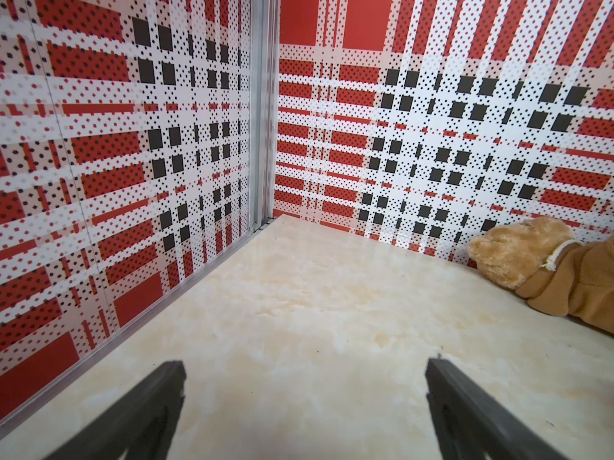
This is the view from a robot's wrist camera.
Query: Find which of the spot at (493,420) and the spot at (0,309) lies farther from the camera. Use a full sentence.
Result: As for the spot at (493,420) and the spot at (0,309), the farther away is the spot at (0,309).
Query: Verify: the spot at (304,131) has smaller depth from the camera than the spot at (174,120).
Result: No
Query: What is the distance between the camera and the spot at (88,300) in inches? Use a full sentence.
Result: From the viewpoint of this photo, the spot at (88,300) is 10.9 inches away.
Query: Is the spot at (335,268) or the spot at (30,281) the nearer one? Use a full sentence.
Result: The spot at (335,268) and the spot at (30,281) differ in depth, and the closer of them is the spot at (30,281).
